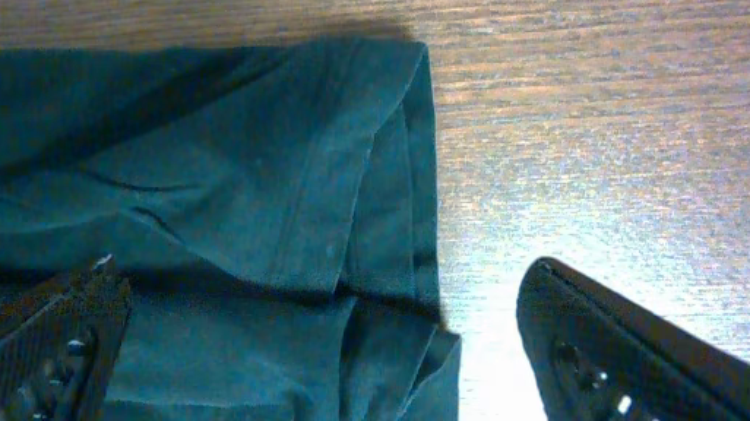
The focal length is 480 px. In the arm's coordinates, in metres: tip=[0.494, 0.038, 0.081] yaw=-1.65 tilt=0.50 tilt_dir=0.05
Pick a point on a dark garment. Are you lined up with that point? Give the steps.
Dark garment: pixel (230, 165)
Where the gripper would land: (338, 265)
Offset right in the picture ~ -0.039 m
Offset up in the picture ~ 0.037 m
Picture right, in the arm's axes = (cos(yaw), sin(yaw)) = (cos(-1.65), sin(-1.65)) = (-0.079, -0.997)
Picture up, in the arm's axes = (-sin(yaw), cos(yaw)) = (0.997, -0.079)
Move = offset right * picture right + offset up * picture up = -0.039 * (-0.079, -0.997) + 0.037 * (0.997, -0.079) = (0.040, 0.036) m
Goal = tip + move = (0.494, 0.038) + (0.040, 0.036) = (0.534, 0.074) m
Distance to move = sqrt(0.040**2 + 0.036**2) = 0.054 m
Lined up (within 0.02 m)? 0.054 >= 0.02, so no
